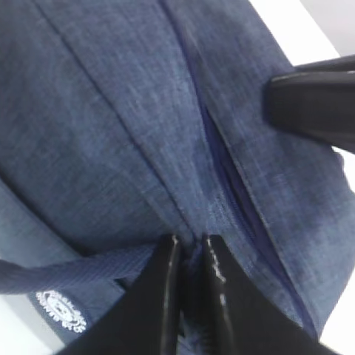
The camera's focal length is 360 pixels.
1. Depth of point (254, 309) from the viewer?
0.076 m.
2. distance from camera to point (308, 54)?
0.530 m.
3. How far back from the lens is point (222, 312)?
0.076 m.
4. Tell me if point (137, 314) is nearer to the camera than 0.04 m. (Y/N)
N.
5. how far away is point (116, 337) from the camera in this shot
0.067 m.
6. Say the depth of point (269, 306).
0.079 m.
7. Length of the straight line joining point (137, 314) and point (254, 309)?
0.024 m.
